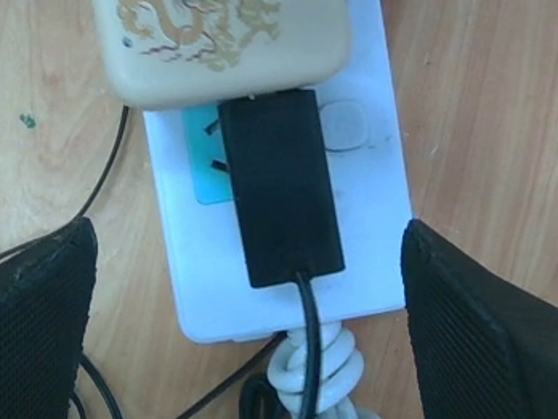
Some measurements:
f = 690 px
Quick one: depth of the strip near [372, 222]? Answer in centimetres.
About 21.2 centimetres
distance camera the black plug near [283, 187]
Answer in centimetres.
About 17.8 centimetres
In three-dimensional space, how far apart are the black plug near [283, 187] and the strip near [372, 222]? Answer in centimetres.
About 4.5 centimetres
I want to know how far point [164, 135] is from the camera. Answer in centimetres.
About 20.2 centimetres
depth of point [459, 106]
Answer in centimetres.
About 24.8 centimetres
